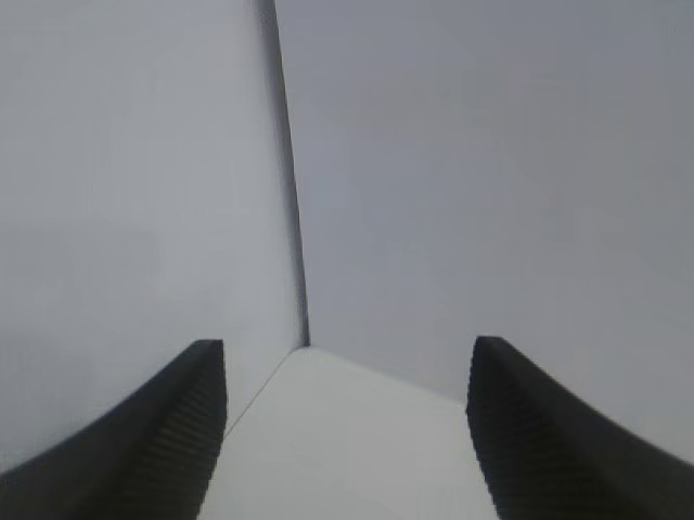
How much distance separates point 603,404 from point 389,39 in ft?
1.323

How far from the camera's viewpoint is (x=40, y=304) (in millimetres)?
376

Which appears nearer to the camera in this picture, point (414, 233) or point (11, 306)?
point (11, 306)

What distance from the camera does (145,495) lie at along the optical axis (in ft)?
0.257

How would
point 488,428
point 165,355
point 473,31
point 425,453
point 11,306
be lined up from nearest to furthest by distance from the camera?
1. point 488,428
2. point 11,306
3. point 473,31
4. point 165,355
5. point 425,453

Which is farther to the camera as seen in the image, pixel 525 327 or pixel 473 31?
pixel 525 327

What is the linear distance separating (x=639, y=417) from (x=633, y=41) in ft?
1.164

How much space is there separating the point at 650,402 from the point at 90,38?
0.558m

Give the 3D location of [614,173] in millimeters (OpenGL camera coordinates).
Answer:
(201, 55, -434)

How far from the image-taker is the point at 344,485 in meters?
0.543

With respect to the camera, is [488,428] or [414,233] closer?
[488,428]

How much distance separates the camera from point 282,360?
69.1 cm

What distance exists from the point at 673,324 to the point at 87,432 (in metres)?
0.504

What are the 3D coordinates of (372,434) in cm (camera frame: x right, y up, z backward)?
(2.0, -20.3, -59.7)

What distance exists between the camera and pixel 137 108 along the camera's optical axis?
42.3 centimetres

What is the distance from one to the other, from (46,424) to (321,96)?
353 millimetres

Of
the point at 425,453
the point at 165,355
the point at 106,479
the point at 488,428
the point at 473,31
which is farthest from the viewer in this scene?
the point at 425,453

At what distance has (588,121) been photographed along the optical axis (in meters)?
0.422

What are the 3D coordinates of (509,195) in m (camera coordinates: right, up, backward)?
(0.135, 0.043, -0.484)

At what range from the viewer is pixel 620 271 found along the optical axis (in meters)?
0.474

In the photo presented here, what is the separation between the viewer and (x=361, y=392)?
0.648m

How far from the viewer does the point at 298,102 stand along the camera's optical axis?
21.59 inches

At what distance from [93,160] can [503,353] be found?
36.4cm
